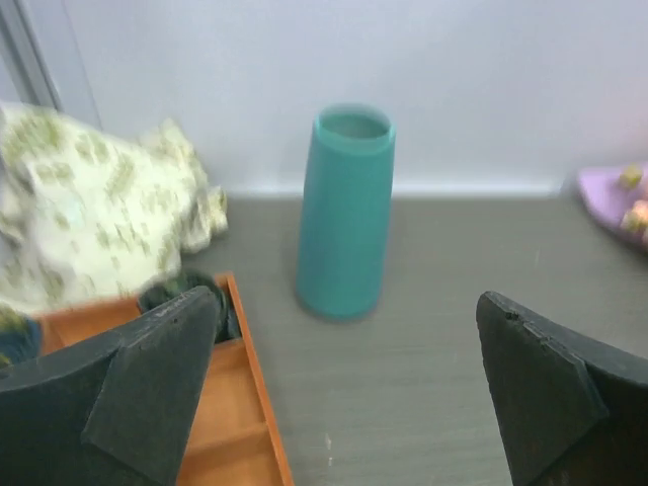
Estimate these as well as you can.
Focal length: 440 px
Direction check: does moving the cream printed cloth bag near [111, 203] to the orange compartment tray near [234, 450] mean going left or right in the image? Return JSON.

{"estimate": "right"}

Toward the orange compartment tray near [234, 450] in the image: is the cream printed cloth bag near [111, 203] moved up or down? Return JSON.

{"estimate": "down"}

